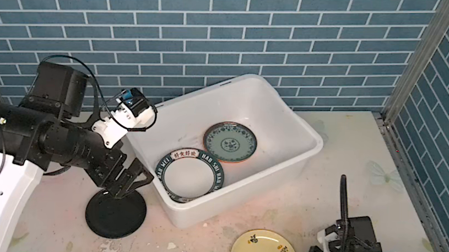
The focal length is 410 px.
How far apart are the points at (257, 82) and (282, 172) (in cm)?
31.6
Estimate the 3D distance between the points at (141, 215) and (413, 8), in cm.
85.0
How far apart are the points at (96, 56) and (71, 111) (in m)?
0.61
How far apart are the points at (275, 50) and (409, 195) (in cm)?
52.3
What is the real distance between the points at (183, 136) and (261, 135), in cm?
23.0
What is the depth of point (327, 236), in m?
0.88
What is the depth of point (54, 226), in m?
0.99
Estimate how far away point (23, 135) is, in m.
0.45
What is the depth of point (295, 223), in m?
1.01
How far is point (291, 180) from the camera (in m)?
1.10
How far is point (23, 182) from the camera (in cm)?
45.0
